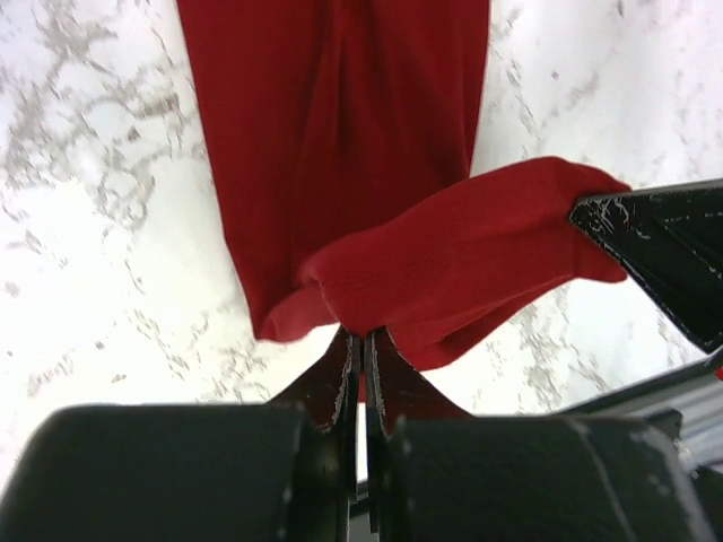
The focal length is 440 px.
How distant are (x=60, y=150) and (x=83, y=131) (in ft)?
0.052

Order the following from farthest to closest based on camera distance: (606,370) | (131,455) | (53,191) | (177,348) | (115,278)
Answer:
(606,370), (177,348), (115,278), (53,191), (131,455)

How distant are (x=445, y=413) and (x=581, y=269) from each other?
159mm

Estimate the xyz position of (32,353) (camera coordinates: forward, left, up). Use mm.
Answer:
(257, 197, -48)

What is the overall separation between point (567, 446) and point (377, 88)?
278 millimetres

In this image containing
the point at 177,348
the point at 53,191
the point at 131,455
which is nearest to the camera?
the point at 131,455

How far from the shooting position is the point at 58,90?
0.761 feet

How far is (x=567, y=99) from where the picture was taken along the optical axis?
0.352 metres

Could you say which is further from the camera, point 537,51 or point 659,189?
point 537,51

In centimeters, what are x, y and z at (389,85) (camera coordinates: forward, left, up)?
(27.7, -1.3, 11.8)

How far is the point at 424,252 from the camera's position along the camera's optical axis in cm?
16.0

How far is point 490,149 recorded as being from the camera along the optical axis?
33.7cm

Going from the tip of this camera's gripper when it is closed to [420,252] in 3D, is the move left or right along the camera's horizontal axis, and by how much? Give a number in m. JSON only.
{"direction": "right", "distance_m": 0.021}

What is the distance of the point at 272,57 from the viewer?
0.850ft

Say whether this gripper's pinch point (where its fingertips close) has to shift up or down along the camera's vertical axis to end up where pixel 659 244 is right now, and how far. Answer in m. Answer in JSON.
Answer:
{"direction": "up", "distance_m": 0.030}

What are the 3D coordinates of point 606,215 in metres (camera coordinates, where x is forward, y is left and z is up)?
(0.195, -0.106, 0.026)

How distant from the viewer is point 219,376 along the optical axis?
30.2 centimetres

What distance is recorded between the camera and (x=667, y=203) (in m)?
0.174

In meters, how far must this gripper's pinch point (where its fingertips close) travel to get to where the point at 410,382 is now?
0.061

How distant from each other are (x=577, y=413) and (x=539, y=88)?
0.318 meters

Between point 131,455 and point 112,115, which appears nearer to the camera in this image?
point 131,455

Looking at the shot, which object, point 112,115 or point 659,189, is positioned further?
point 112,115

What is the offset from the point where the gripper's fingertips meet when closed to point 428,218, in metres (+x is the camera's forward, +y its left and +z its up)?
(0.014, -0.024, 0.039)

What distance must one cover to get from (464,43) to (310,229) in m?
0.159

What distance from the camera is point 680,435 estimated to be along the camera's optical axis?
52.1 cm

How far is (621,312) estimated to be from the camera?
0.436 m

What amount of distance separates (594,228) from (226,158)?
20.4cm
